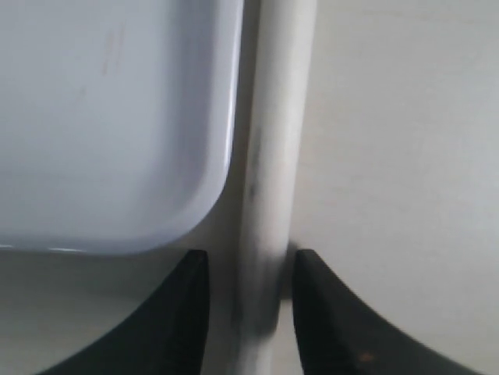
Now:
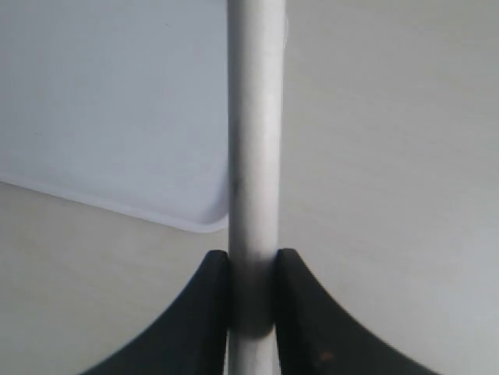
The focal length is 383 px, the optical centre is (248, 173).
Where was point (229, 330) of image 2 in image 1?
on the gripper
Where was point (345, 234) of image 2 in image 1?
[496, 152]
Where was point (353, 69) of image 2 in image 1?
out of view
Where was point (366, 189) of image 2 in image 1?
out of view
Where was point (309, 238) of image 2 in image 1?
[396, 184]
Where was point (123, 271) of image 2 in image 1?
out of view
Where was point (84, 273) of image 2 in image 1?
out of view
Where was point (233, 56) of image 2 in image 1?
moved
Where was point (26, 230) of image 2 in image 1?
out of view
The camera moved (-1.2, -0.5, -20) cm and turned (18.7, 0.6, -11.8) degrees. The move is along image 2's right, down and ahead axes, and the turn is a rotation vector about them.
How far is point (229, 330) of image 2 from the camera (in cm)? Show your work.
In image 1: it moves with the camera, so can't triangulate
Depth ≈ 10.7 cm
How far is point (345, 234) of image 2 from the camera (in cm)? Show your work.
In image 1: (496, 152)
Lens distortion: small
With the camera's turn undone = (496, 152) rotated by (-18.7, -0.6, 11.8) degrees = (490, 333)
Disparity in x = 490 - 345 = 145 px
Pixels from centre = 490 - 248 = 242 px
Depth = (focal length · move right - pixels from centre · move ahead) / disparity = (383 · (-1.2) - 242 · (-20)) / 145 = (-459.6 - (-4840)) / 145 = 4380.4 / 145 = 30.2 cm
